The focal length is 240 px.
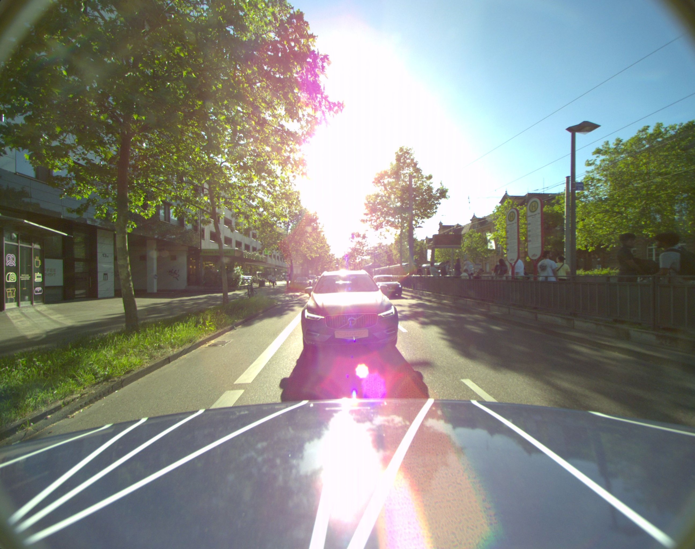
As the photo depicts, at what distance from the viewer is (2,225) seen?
877cm

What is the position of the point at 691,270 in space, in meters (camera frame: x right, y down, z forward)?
(5.40, -0.11, 3.84)

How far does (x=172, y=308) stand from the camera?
11.9 m

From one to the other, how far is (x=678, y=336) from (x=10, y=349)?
13.0m

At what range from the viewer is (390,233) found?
2589 centimetres

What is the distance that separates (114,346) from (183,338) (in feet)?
4.09

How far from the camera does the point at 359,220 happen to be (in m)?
22.4

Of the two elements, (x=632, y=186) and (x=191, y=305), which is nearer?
(x=191, y=305)

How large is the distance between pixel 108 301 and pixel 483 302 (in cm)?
1916

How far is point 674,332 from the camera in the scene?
395 centimetres

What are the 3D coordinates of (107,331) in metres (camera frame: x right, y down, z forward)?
(-7.18, 1.61, 7.26)

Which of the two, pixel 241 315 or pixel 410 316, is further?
pixel 410 316

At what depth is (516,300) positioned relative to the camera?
731 centimetres

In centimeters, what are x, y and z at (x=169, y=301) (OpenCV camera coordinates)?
(-1100, 146, 1495)

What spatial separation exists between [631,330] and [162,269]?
29.5 metres

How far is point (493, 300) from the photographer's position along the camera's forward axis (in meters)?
8.37

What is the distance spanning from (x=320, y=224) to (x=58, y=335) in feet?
74.2

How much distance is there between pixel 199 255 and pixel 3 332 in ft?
59.4

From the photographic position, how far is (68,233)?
521 inches

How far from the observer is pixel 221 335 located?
22.1 ft

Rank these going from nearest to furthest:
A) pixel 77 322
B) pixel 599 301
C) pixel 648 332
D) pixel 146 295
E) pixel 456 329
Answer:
pixel 648 332, pixel 599 301, pixel 456 329, pixel 77 322, pixel 146 295

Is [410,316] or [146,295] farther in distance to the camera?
[146,295]

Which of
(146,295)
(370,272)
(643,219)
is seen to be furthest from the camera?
(370,272)
